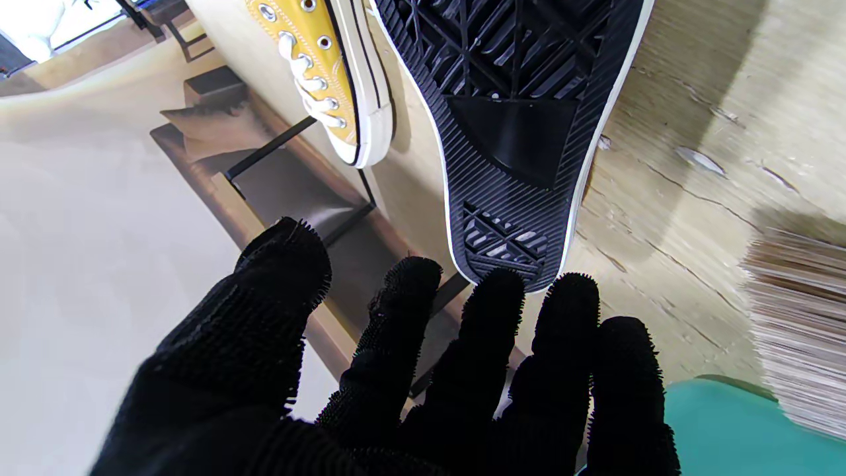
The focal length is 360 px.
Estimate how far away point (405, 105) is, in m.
0.296
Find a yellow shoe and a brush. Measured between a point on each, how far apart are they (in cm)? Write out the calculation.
Yellow shoe: at (318, 30), depth ≈ 24.5 cm
Brush: at (794, 265), depth ≈ 11.9 cm
Offset in the image plane ≈ 24.7 cm
Depth offset = 24.5 - 11.9 = 12.6 cm
Distance = √(offset in the image plane² + depth offset²) = √(24.7² + 12.6²) = 27.7 cm
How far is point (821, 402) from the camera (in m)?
0.141
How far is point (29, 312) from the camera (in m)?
0.548
